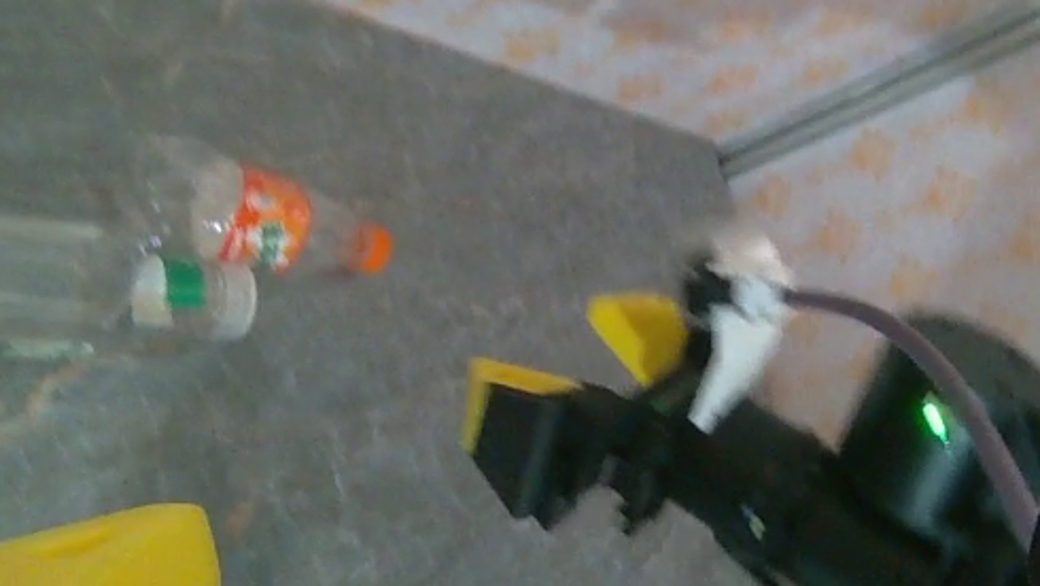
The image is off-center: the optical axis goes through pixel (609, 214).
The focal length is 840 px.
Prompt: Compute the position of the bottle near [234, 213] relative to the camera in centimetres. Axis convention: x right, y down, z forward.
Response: (-19.7, -0.1, 43.6)

